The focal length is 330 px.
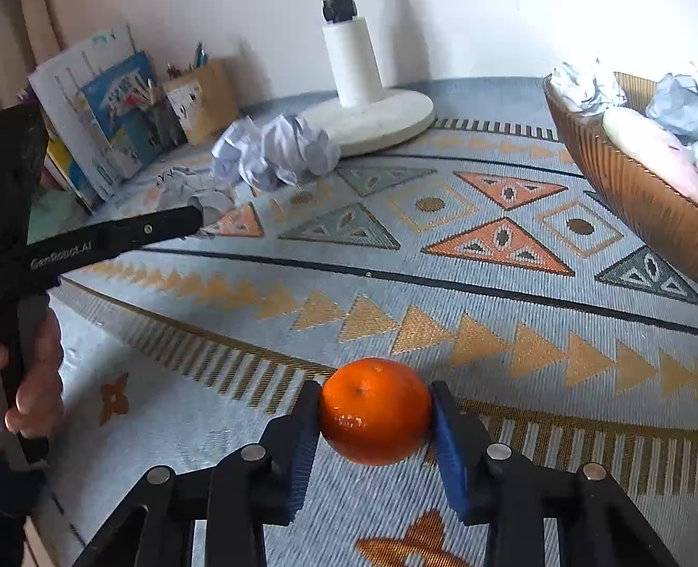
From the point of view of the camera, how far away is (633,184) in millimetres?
97

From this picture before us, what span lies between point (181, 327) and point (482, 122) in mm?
314

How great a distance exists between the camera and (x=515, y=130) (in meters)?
0.255

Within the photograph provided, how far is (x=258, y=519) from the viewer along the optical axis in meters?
0.056

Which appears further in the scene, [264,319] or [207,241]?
[207,241]

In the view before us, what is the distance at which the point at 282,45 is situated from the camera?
0.358 m

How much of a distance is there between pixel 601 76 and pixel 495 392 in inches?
8.81

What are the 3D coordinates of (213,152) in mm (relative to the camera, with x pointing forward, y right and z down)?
(263, -125, -120)

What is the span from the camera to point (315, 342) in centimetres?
15.8

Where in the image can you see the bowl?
[658,217]

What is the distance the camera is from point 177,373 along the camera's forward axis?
167mm

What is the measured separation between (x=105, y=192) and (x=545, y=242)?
2.080 feet

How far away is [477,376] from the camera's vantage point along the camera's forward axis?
0.126 m

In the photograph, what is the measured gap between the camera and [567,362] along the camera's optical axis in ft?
0.385

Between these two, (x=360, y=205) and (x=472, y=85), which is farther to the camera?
(x=472, y=85)

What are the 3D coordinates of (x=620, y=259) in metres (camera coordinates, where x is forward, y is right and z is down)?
(0.142, 0.159, -0.017)

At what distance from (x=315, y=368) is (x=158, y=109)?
21.08 inches

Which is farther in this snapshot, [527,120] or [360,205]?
[527,120]
